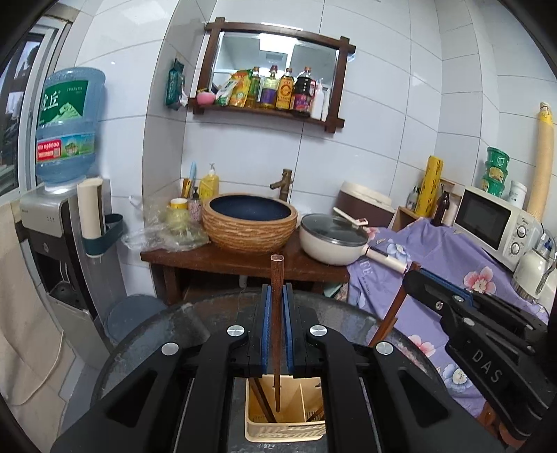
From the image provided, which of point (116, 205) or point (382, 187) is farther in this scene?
point (382, 187)

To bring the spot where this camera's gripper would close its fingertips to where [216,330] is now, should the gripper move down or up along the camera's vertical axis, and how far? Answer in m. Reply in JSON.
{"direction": "down", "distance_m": 0.190}

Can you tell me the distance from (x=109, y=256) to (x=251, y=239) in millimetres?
598

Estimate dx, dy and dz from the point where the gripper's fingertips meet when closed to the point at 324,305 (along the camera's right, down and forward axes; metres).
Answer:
(0.136, 0.175, 0.465)

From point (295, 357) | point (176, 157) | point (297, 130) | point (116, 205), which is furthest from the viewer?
point (297, 130)

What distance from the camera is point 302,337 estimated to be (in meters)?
0.077

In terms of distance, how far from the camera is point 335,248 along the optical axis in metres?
0.736

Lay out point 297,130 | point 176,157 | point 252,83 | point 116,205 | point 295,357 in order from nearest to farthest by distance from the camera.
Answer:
point 295,357
point 116,205
point 252,83
point 176,157
point 297,130

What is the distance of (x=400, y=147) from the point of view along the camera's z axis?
103.0 centimetres

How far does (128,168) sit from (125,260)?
39.9 cm

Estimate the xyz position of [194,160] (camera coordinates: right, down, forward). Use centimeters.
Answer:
(-43.0, -37.9, 98.5)

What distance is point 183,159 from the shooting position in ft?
3.207

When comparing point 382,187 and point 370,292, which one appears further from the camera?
point 382,187

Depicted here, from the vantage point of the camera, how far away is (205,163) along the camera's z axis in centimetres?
100.1

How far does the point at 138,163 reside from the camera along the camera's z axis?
596mm

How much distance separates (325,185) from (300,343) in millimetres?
1099

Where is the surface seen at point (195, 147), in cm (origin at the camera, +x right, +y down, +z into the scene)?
(-41.9, -44.0, 96.0)

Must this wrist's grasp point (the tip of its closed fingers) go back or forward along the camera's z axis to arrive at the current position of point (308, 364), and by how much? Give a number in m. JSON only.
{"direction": "back", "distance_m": 0.066}

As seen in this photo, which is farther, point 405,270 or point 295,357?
point 405,270

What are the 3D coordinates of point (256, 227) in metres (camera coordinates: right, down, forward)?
(-0.072, -0.022, 0.700)

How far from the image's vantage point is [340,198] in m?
0.993

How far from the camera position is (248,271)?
0.721m

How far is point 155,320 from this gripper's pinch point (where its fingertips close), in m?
0.453

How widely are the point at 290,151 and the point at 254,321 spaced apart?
3.394ft

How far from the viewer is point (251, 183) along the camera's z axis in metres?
1.066

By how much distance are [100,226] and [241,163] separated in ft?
2.378

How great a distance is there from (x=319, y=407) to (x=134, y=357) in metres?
0.372
